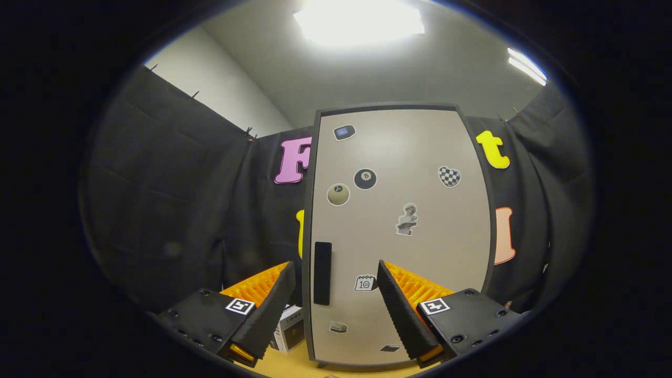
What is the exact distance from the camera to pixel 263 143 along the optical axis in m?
1.026

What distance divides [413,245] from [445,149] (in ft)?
0.746

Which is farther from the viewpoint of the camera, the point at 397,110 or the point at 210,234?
the point at 210,234

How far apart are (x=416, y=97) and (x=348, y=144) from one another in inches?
67.49

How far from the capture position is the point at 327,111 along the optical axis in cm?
40.7

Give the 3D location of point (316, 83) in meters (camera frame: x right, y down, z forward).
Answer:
(-0.249, -1.305, 1.371)

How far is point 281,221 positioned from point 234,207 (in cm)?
37.1

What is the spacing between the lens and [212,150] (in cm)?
78.3

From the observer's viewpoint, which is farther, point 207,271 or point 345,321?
point 207,271

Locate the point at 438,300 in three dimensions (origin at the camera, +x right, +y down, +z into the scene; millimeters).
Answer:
(54, 66, 66)

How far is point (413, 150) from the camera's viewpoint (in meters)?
0.313

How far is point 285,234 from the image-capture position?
768 millimetres

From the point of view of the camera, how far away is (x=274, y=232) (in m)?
0.789

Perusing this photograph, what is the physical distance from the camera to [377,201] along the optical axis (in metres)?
0.303

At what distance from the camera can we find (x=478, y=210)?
248 millimetres

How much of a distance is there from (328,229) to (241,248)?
0.780 meters
